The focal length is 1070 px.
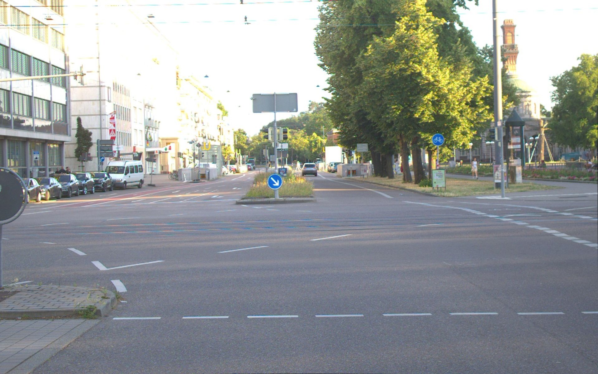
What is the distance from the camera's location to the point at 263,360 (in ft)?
28.7

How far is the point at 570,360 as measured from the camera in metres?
8.64

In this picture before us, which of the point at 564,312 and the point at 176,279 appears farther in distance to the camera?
the point at 176,279

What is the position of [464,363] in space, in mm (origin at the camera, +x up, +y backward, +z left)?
(-1425, -8479, -1331)

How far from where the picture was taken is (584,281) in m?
14.2

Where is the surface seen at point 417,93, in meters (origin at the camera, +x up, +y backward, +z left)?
(5.07, -60.73, -6.88)

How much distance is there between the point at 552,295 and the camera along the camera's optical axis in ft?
42.2

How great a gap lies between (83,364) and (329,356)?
2.02m

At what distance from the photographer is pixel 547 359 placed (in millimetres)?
8646

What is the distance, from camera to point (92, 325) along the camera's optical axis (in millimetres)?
10663

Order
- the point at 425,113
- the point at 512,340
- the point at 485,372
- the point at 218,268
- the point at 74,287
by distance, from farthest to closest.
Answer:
the point at 425,113
the point at 218,268
the point at 74,287
the point at 512,340
the point at 485,372

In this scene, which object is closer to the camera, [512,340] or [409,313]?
[512,340]

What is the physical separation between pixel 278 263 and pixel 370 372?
8.68 m

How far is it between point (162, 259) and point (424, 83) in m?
44.7

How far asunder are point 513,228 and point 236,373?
15.3 meters

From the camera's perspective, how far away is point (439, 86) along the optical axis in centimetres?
5793

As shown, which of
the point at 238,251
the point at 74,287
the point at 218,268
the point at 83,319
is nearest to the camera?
the point at 83,319

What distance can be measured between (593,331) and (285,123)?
37.5 meters

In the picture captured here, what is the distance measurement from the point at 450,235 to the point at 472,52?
41.7 meters

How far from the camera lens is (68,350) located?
9.08 meters

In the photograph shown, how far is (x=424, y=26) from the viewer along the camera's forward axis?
6114 cm

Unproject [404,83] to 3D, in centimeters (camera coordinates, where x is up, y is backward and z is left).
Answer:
(563, -6104, -617)
